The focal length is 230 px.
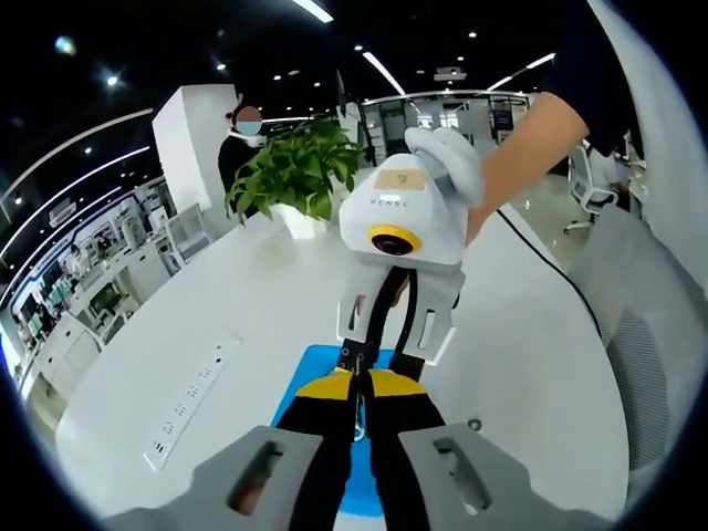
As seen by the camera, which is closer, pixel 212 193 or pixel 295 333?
pixel 295 333

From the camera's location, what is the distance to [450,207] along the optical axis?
0.111 metres

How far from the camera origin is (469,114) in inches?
178.58

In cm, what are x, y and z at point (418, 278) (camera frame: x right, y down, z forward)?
(4.1, 0.8, 15.5)

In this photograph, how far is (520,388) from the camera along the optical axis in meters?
0.187

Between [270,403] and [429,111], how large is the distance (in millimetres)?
6451

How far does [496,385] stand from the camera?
20.3 cm

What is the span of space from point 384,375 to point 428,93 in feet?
21.207

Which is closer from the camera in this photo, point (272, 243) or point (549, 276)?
point (549, 276)

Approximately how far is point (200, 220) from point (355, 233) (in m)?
2.501

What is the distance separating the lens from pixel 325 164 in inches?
21.28

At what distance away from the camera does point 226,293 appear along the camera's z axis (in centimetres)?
50.4

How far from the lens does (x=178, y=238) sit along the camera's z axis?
6.034 feet

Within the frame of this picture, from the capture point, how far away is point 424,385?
23.3cm

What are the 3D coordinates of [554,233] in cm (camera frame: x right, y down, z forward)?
(211.1, -35.4, 184.0)

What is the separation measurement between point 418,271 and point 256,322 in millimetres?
342

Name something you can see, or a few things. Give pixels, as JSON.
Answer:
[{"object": "tweezers", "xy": [360, 418]}]

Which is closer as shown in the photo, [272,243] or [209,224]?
[272,243]
